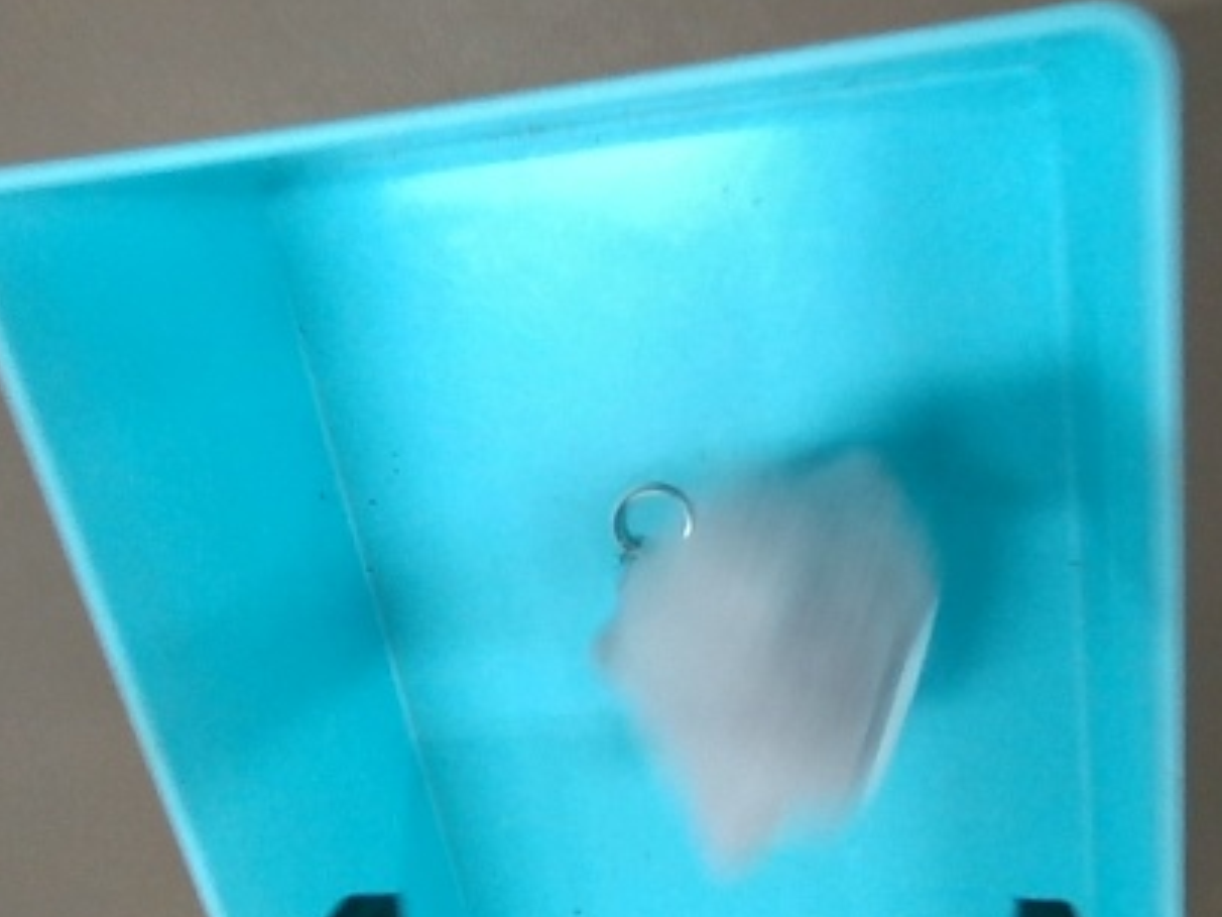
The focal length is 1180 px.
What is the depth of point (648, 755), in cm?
38.5
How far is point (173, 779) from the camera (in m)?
0.287
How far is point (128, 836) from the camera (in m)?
0.427
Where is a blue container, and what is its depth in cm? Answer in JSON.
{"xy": [343, 379], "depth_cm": 34.7}
